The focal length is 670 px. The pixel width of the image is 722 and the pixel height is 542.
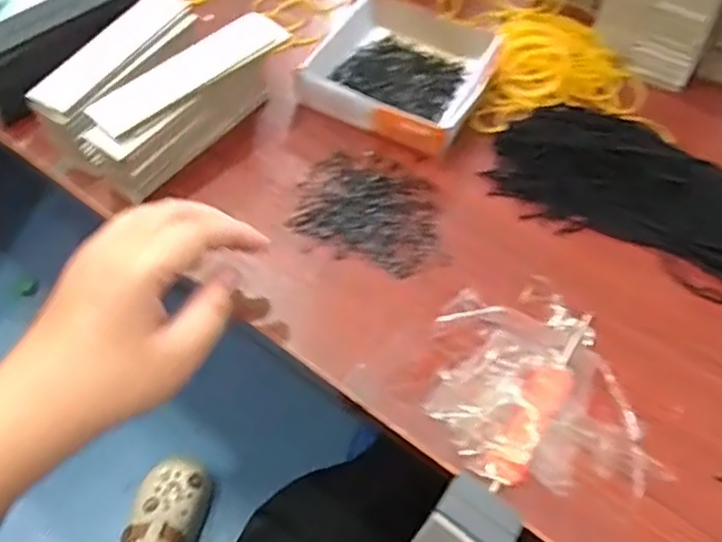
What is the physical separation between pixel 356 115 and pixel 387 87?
1.90 inches

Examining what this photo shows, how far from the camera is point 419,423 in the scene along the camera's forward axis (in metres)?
0.335

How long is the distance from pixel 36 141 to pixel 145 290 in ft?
0.693

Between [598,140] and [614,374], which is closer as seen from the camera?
[614,374]

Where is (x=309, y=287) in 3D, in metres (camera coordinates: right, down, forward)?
(-0.030, 0.009, 0.375)

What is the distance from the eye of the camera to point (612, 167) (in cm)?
41.2

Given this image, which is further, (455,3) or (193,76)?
(455,3)

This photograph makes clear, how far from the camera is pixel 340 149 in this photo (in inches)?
17.11

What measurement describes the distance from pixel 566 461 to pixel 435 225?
0.146 metres

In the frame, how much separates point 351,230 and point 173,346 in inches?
5.74

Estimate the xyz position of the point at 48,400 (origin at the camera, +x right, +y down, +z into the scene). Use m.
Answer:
(-0.125, 0.052, 0.255)

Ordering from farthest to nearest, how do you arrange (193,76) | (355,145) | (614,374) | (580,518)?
(355,145) > (193,76) > (614,374) > (580,518)

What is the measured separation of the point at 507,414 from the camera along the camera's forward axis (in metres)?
0.339

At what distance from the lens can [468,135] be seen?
45.3cm

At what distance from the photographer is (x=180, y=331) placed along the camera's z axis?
29.2 cm

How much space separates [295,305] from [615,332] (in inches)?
6.54

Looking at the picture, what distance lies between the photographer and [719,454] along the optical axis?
345 millimetres

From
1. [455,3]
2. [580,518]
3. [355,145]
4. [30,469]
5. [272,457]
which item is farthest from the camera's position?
[272,457]

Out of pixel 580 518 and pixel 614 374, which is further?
pixel 614 374

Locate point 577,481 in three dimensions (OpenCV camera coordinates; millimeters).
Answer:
(95, 94, 326)

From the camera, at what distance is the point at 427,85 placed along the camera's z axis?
467 mm

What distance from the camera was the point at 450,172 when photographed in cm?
43.1

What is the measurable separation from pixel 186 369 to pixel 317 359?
78 mm
